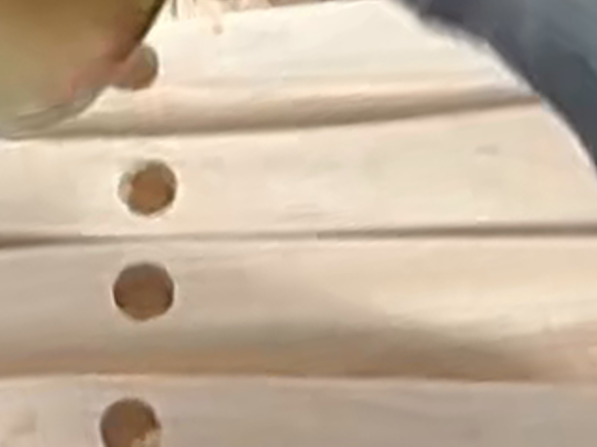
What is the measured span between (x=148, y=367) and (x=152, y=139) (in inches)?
2.71

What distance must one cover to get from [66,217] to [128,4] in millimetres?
204

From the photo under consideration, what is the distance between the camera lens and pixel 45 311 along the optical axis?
16.71 inches

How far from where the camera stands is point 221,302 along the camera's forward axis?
1.427 feet

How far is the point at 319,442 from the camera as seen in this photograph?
427 millimetres

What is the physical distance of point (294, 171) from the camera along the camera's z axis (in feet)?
1.453

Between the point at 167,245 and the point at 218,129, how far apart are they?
0.040 meters

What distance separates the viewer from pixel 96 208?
17.08 inches

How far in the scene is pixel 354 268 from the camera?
438 millimetres

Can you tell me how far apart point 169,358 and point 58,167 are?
0.066 meters

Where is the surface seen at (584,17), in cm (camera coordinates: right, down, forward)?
(3.6, -2.6, 19.5)

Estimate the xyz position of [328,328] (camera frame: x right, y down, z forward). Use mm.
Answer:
(9, 31, 439)

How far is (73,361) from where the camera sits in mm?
427

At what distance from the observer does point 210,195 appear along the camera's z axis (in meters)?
0.440

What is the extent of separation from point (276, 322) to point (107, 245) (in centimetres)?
5.5

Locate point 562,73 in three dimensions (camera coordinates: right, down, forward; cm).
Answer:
(3.3, -1.9, 19.8)

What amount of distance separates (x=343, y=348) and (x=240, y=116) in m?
0.076

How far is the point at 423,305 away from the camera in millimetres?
438
